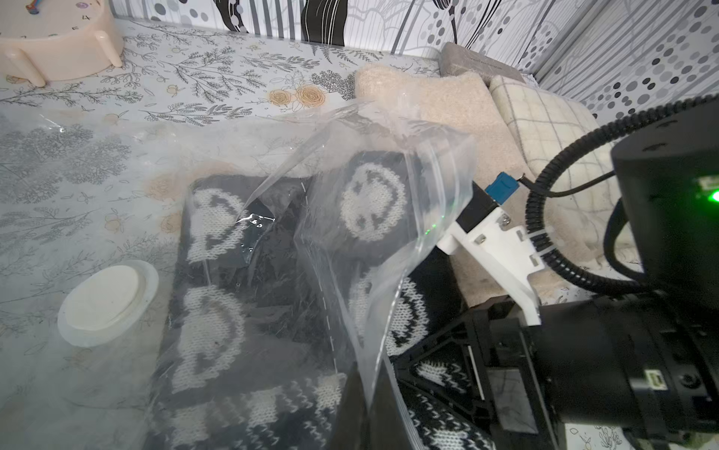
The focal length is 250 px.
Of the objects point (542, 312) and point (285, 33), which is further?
point (285, 33)

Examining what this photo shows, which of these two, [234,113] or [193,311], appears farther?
[234,113]

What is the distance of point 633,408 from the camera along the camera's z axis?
0.362ft

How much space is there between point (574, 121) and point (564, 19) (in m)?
0.278

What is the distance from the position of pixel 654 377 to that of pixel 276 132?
13.66 inches

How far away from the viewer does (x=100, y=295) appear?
0.645 feet

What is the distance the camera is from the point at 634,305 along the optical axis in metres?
0.121

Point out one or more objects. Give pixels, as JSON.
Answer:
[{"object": "black-and-white knitted scarf", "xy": [369, 203]}]

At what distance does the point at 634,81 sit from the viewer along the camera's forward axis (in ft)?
1.517

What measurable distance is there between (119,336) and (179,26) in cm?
37.4

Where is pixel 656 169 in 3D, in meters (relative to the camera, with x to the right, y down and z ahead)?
(0.100, -0.018, 0.087)

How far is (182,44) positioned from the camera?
33.0cm

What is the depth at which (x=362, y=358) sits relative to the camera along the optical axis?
86mm

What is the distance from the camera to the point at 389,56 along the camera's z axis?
1.467ft

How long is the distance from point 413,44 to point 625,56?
1.286 ft

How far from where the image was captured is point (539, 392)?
111 millimetres

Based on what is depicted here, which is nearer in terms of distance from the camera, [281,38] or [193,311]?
[193,311]

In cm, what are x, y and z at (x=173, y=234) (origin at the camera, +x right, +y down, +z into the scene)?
(-17.2, 0.7, 22.9)
